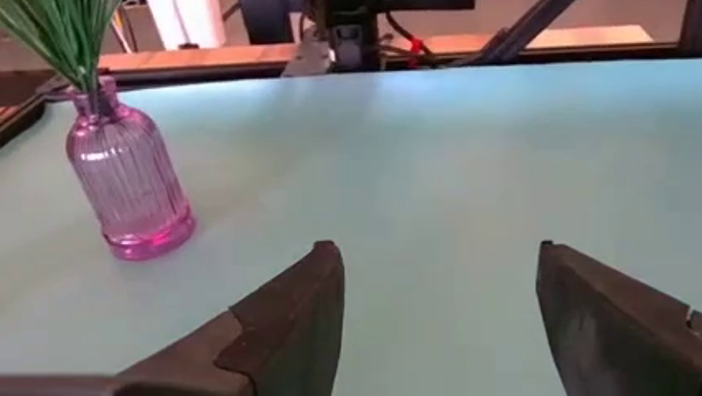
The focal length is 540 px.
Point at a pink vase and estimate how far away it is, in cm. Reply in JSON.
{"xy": [114, 144], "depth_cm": 35.9}
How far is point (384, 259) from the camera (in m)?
0.376
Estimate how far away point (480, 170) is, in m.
0.454
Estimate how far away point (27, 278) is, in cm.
39.0
